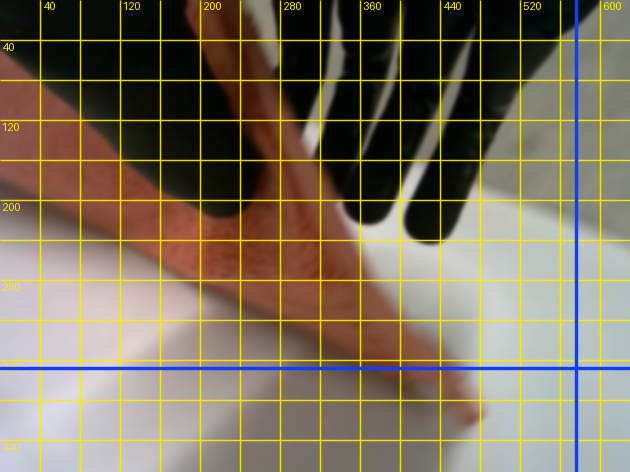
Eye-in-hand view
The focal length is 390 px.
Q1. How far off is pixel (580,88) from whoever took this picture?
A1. Approximately 454 millimeters

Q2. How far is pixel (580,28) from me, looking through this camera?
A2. Approximately 441 millimeters

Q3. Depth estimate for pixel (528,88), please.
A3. Approximately 482 millimeters

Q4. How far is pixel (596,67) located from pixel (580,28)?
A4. Approximately 49 millimeters

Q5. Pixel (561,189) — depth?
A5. Approximately 489 millimeters

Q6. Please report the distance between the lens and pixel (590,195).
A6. Approximately 473 millimeters

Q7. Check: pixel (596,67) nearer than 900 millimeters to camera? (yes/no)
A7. Yes

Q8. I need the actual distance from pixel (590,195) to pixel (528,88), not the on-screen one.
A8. Approximately 154 millimeters

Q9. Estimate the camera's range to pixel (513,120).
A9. Approximately 499 millimeters

